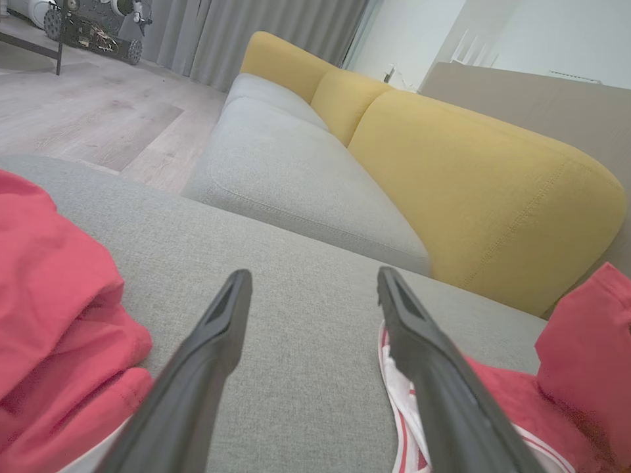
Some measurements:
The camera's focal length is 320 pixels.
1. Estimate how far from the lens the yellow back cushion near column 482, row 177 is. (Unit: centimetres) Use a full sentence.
Measured from the camera, the yellow back cushion near column 482, row 177 is 76.0 cm away.
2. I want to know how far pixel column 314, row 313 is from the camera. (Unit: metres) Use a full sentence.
From the viewpoint of this photo, pixel column 314, row 313 is 0.303 m away.
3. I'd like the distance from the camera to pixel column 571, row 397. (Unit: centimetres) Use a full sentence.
In camera coordinates, pixel column 571, row 397 has a depth of 27.0 cm.
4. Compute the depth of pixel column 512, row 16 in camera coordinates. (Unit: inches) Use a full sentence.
Pixel column 512, row 16 is at a depth of 65.7 in.
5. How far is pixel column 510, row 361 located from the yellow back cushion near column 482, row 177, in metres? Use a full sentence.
Measured in 3D, the distance from pixel column 510, row 361 to the yellow back cushion near column 482, row 177 is 0.503 m.
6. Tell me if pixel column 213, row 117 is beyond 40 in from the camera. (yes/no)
Yes.
